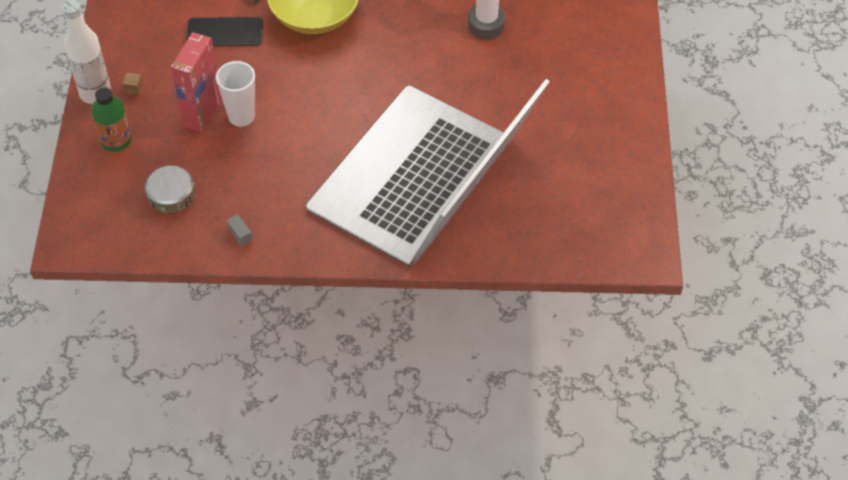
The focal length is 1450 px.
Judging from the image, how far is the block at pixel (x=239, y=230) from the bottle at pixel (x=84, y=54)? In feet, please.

roughly 1.4 feet

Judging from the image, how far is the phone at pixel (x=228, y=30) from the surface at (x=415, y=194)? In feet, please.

roughly 1.8 feet

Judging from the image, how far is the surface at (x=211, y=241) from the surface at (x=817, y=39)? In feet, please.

roughly 5.9 feet

